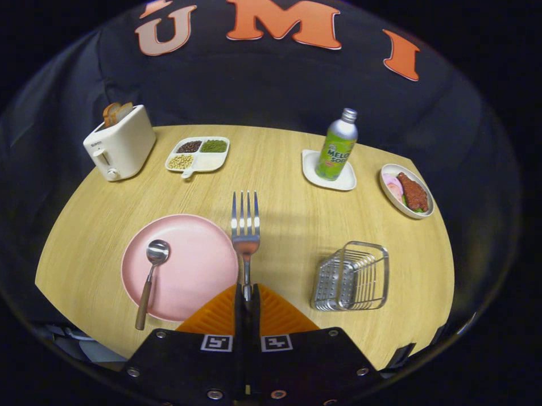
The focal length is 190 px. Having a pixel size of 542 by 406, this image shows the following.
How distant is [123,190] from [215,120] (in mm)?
508

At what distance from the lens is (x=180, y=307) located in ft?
0.72

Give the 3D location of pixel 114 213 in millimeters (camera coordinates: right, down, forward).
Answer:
(-357, 23, 318)

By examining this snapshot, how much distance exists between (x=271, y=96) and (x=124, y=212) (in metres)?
0.61

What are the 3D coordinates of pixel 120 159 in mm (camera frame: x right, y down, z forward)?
(-355, -129, 328)

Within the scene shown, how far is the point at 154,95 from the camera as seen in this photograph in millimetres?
581

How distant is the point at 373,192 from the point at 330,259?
0.899 ft

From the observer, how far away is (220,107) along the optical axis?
0.63 metres

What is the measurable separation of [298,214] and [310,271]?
13.1 centimetres

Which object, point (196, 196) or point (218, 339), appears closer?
point (218, 339)

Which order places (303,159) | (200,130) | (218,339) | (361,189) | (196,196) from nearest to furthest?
(218,339) → (196,196) → (361,189) → (303,159) → (200,130)

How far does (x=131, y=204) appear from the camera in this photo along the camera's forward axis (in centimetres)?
34.1

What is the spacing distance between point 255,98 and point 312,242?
587 millimetres

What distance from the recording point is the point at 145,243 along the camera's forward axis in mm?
275

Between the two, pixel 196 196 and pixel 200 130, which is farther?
pixel 200 130

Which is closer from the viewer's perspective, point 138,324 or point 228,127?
point 138,324

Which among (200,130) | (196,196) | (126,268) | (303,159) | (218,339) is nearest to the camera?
(218,339)

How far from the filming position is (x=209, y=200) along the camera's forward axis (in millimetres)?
375

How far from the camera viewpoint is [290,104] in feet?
1.89

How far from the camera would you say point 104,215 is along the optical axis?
1.016 ft

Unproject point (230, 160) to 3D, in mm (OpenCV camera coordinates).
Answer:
(-105, -129, 469)

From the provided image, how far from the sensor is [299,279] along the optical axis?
0.28m

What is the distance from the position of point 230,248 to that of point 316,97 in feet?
1.97
